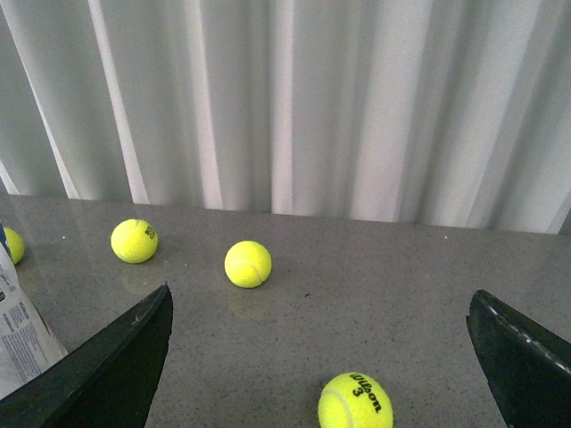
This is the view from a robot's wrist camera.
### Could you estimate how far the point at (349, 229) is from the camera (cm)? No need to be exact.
Its depth is about 67 centimeters.

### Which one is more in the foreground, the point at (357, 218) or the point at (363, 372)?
The point at (363, 372), it seems.

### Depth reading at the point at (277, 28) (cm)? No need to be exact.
Depth: 55 centimeters.

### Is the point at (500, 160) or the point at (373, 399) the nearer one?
The point at (373, 399) is closest.

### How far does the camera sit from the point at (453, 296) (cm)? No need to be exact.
The point at (453, 296) sits about 52 centimeters away.

